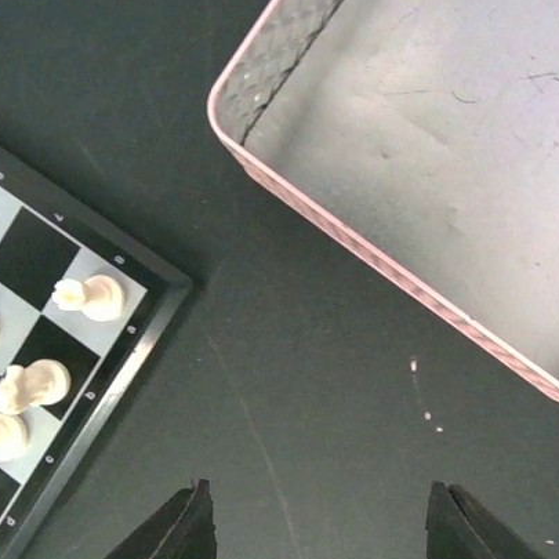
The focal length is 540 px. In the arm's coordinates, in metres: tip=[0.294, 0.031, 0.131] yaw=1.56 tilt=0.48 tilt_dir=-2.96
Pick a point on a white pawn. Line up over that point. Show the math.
White pawn: at (97, 297)
Spot straight below the gripper: (348, 414)
Gap right in the picture ~ -0.091 m
Gap up in the picture ~ 0.046 m
Picture right, in the arm's axes = (cos(yaw), sin(yaw)) = (cos(1.56), sin(1.56)) = (0.011, 1.000)
Picture up, in the arm's axes = (-sin(yaw), cos(yaw)) = (-1.000, 0.011)
Move = gap right * picture right + gap up * picture up = -0.091 * (0.011, 1.000) + 0.046 * (-1.000, 0.011) = (-0.047, -0.090) m
New position = tip + move = (0.294, 0.031) + (-0.047, -0.090) = (0.247, -0.059) m
Length of the move = sqrt((-0.047)**2 + (-0.090)**2) = 0.102 m
Already lined up (within 0.02 m)? 0.102 >= 0.02, so no
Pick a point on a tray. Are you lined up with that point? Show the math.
Tray: at (533, 159)
Spot straight below the gripper: (348, 414)
Gap right in the picture ~ 0.072 m
Gap up in the picture ~ 0.099 m
Picture right, in the arm's axes = (cos(yaw), sin(yaw)) = (cos(1.56), sin(1.56)) = (0.011, 1.000)
Picture up, in the arm's axes = (-sin(yaw), cos(yaw)) = (-1.000, 0.011)
Move = gap right * picture right + gap up * picture up = 0.072 * (0.011, 1.000) + 0.099 * (-1.000, 0.011) = (-0.098, 0.073) m
New position = tip + move = (0.294, 0.031) + (-0.098, 0.073) = (0.196, 0.104) m
Length of the move = sqrt((-0.098)**2 + 0.073**2) = 0.122 m
Lined up (within 0.02 m)? 0.122 >= 0.02, so no
